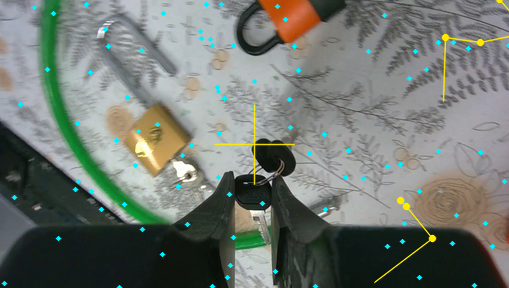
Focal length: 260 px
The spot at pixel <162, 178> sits 10.4 inches from the camera.
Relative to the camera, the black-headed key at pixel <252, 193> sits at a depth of 4.3 inches.
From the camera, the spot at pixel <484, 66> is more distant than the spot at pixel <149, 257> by 4.6 inches.
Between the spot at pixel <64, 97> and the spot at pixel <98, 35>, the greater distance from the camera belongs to the spot at pixel <64, 97>.
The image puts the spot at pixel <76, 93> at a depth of 10.6 inches.
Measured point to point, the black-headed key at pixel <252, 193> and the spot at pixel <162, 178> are 7.2 inches apart.
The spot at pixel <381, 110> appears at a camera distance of 6.9 inches.
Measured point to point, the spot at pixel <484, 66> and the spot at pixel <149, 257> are 7.7 inches apart.
